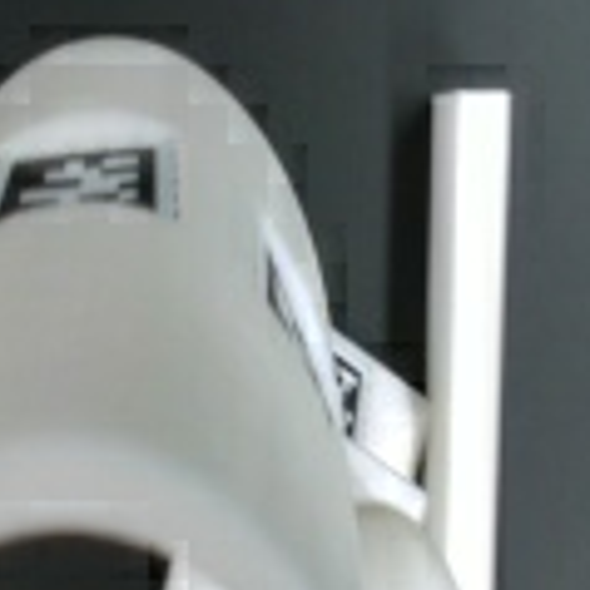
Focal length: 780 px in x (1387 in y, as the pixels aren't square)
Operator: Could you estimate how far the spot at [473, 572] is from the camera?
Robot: Its depth is about 311 millimeters.
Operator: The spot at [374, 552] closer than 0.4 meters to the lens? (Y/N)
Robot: Y
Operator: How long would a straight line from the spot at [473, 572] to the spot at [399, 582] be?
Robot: Around 116 millimeters.
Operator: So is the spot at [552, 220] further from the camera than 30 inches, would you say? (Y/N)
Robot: N
